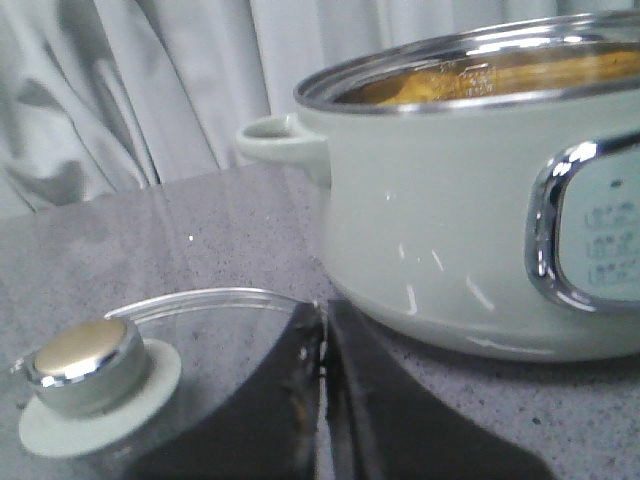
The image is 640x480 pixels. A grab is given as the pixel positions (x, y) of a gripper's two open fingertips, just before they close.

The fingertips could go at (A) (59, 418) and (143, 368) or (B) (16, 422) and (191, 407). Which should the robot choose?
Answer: B

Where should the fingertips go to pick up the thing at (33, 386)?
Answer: [[7, 444], [198, 353]]

